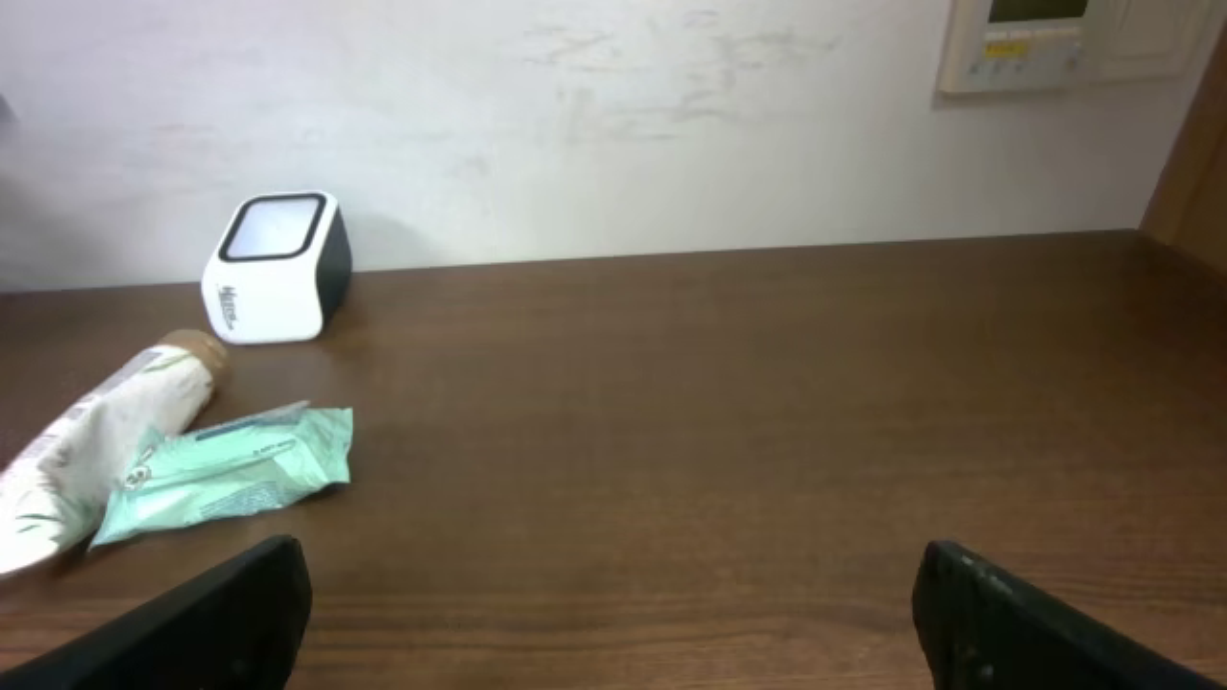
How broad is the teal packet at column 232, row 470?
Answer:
5 cm
